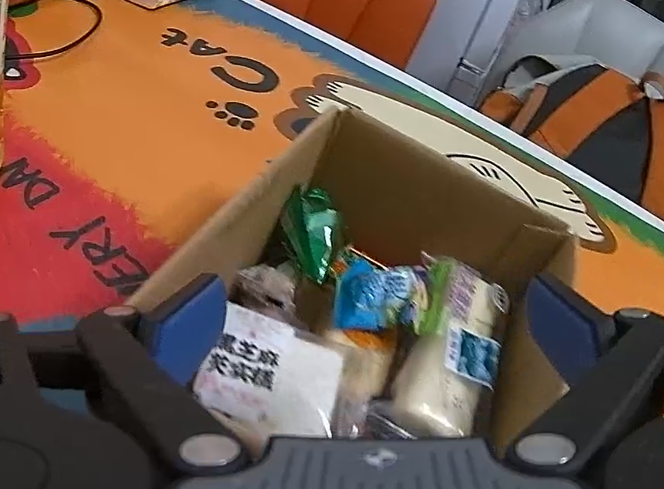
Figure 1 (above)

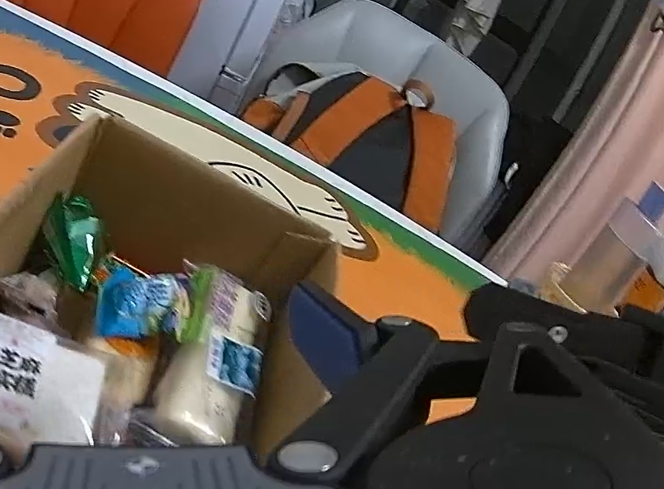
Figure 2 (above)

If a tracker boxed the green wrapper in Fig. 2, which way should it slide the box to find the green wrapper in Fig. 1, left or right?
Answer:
right
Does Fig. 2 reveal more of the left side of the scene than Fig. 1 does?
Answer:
no
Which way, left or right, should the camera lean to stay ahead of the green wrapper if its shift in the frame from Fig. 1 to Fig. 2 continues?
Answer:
left
